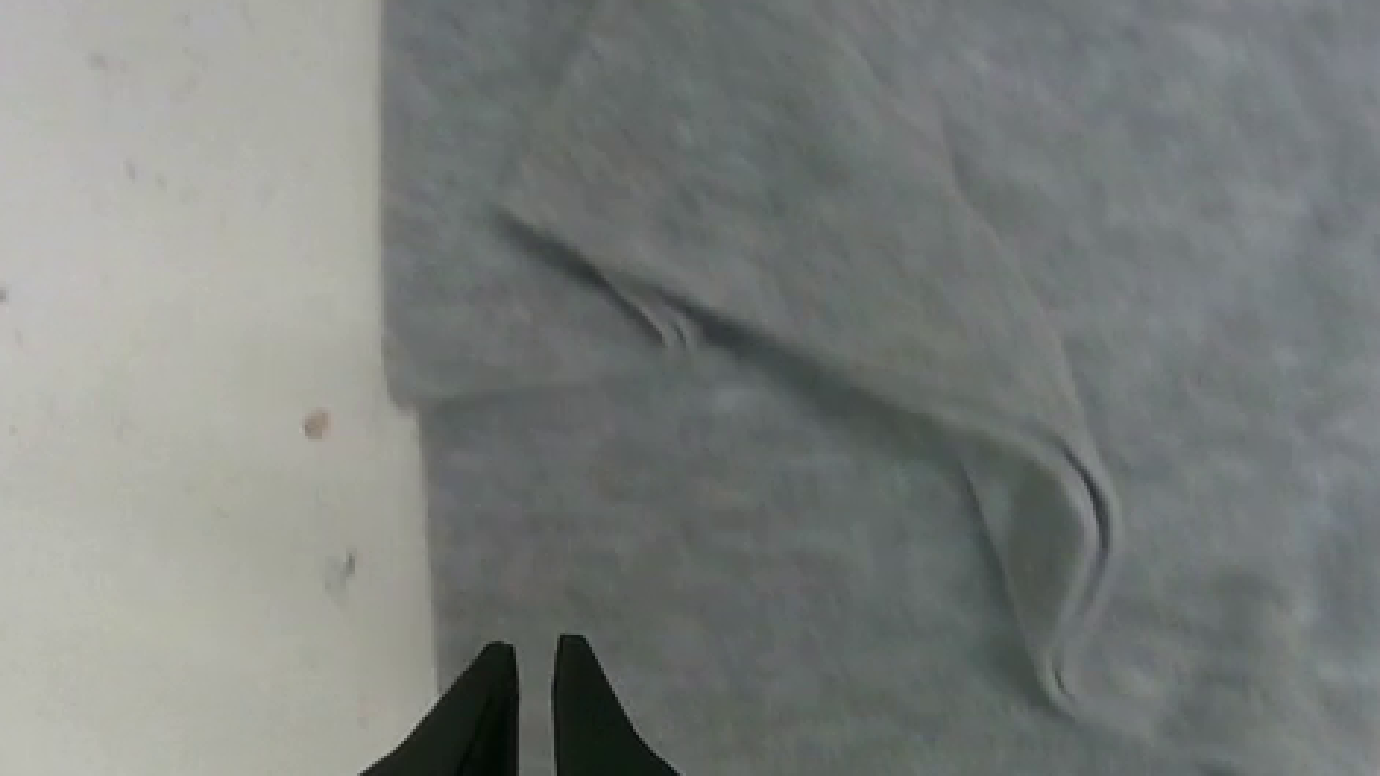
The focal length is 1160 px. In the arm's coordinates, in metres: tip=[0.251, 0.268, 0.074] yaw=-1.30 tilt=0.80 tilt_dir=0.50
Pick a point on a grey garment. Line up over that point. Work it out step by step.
Grey garment: pixel (915, 206)
Spot straight below the gripper: (618, 596)
Offset right in the picture ≈ 0.050 m
Offset up in the picture ≈ 0.064 m
Picture right, in the arm's axes = (cos(yaw), sin(yaw)) = (cos(-1.30), sin(-1.30)) = (0.267, -0.964)
Picture up, in the arm's axes = (-sin(yaw), cos(yaw)) = (0.964, 0.267)
Move = offset right × picture right + offset up × picture up = 0.050 × (0.267, -0.964) + 0.064 × (0.964, 0.267) = (0.075, -0.031) m
Target = tip + move = (0.251, 0.268) + (0.075, -0.031) = (0.326, 0.237) m
Distance to move = √(0.075² + (-0.031)²) = 0.081 m
Lined up already (within 0.02 m)? 0.081 ≥ 0.02, so no
